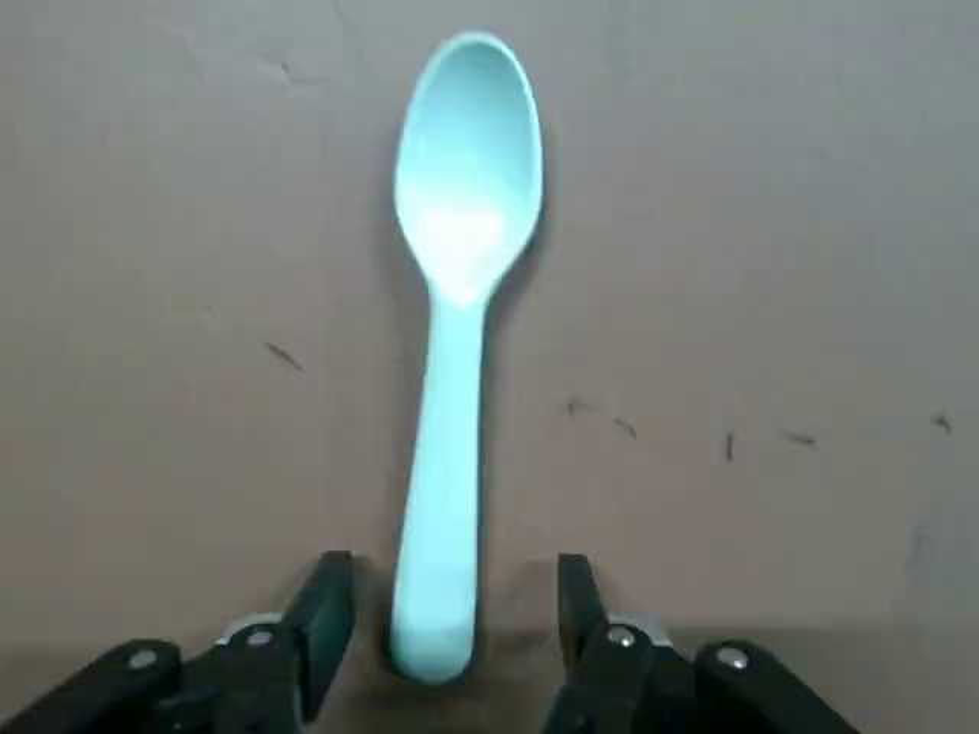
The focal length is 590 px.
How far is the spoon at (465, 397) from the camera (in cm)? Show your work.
True span ≈ 15.3 cm
Endpoints: (463, 669), (470, 33)
Span in pixels = √((470 - 463)² + (669 - 33)²) = 636 px
Depth = focal length × true span / span in pixels = 590 × 15.3 / 636 = 14.2 cm
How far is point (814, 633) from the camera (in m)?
0.161
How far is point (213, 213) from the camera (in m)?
0.141
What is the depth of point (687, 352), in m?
0.148
